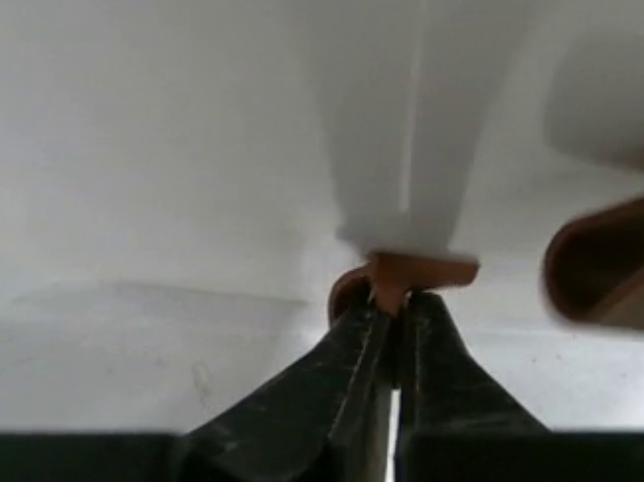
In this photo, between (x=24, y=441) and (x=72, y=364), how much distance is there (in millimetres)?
130

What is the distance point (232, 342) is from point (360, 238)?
0.153ft

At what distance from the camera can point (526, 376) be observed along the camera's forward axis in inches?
7.72

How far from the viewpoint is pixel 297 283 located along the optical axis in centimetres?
16.9

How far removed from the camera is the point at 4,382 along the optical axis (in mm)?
156

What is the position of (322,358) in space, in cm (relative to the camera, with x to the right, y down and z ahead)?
(0.0, 1.6, 10.9)

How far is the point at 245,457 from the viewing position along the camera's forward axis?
73 millimetres

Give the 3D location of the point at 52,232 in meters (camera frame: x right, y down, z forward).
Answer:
(-0.047, -0.002, 0.145)

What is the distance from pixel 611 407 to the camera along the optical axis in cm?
20.5

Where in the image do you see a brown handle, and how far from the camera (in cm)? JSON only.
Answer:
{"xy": [405, 271], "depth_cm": 14.9}

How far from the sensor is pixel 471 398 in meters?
0.091

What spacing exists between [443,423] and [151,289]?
98 mm

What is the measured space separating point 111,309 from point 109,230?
27 mm

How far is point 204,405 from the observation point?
0.168 metres

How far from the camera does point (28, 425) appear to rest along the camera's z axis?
15.5 centimetres
